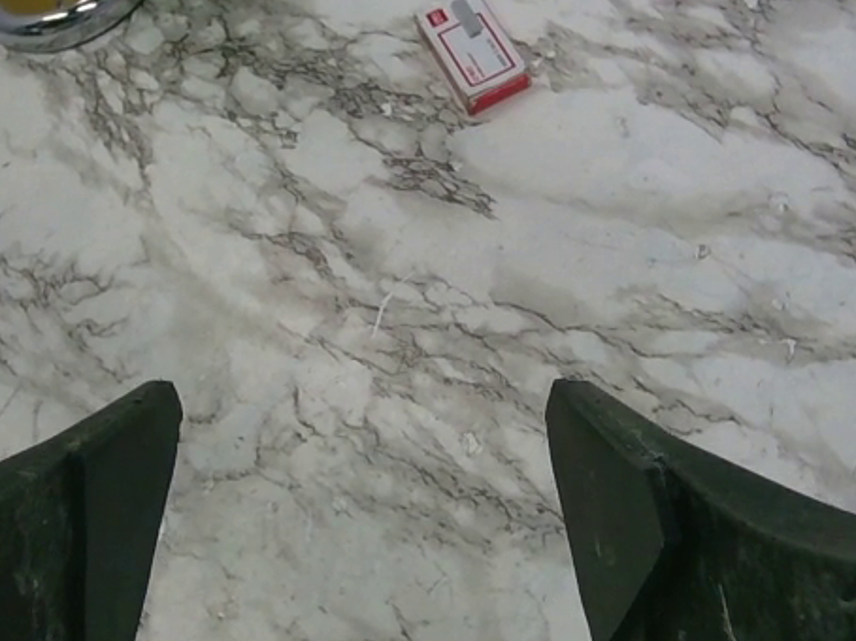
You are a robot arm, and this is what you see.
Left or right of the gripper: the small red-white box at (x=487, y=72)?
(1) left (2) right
(2)
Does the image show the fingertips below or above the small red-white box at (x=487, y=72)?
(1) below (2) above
(1)
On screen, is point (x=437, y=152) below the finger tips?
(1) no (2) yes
(1)
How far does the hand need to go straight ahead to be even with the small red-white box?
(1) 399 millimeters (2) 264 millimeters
(2)
